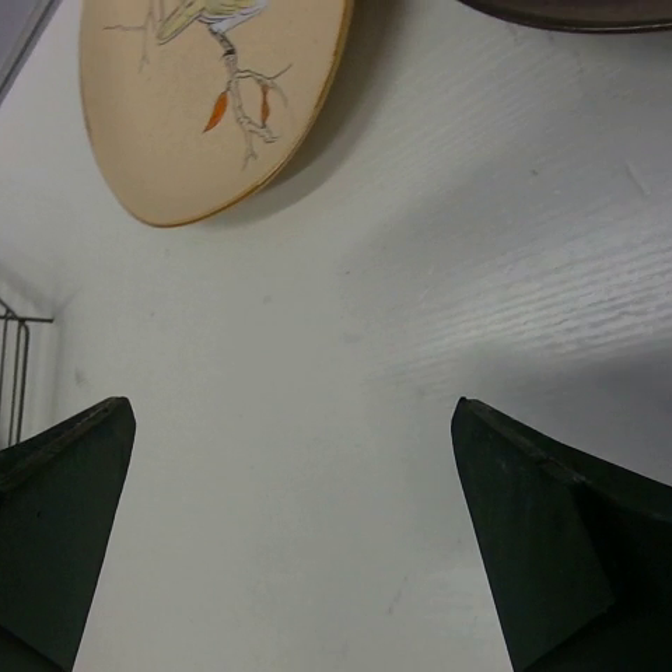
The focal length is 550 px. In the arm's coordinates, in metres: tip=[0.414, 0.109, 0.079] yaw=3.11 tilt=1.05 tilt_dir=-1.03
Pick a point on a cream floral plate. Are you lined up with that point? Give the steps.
Cream floral plate: at (210, 98)
Spot straight below the gripper: (427, 385)
Offset right in the image ≈ -0.114 m
Offset up in the image ≈ 0.131 m
Image right, in the arm's axes = (cos(yaw), sin(yaw)) = (cos(3.11), sin(3.11)) = (-1.000, 0.032)
Image up, in the arm's axes = (-sin(yaw), cos(yaw)) = (-0.032, -1.000)
Move = offset right × image right + offset up × image up = -0.114 × (-1.000, 0.032) + 0.131 × (-0.032, -1.000) = (0.110, -0.135) m
New position = tip + move = (0.414, 0.109) + (0.110, -0.135) = (0.524, -0.026) m
Distance to move = √(0.110² + (-0.135)²) = 0.174 m
Lined up (within 0.02 m)? 0.174 ≥ 0.02, so no
